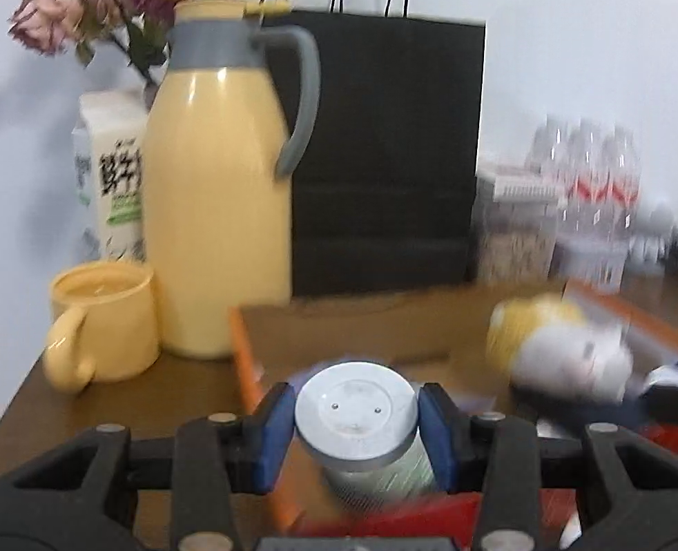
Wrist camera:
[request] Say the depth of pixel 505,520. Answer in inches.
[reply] roughly 2.6 in
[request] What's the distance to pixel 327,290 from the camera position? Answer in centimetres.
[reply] roughly 60.4 cm
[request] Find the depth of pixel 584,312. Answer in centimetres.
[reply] roughly 45.0 cm
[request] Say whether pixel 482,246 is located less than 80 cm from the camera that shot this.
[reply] yes
